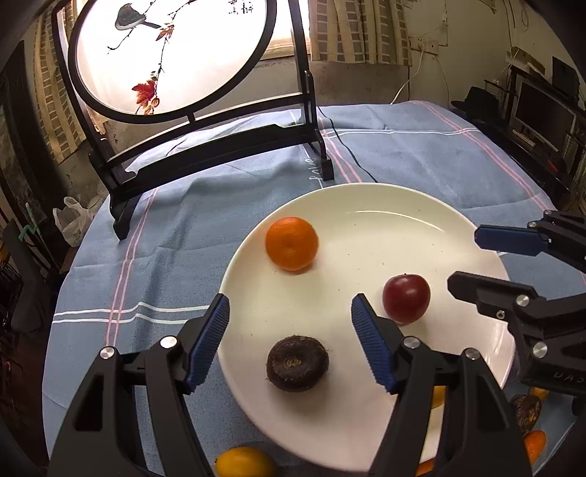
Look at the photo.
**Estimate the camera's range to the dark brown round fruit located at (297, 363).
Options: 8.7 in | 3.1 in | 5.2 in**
5.2 in

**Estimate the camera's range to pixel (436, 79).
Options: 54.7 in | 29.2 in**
29.2 in

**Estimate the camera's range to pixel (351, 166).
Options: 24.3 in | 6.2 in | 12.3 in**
12.3 in

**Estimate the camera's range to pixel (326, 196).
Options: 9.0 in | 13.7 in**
9.0 in

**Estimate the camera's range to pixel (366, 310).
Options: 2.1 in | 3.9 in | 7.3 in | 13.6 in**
3.9 in

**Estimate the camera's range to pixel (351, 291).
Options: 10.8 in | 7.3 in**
7.3 in

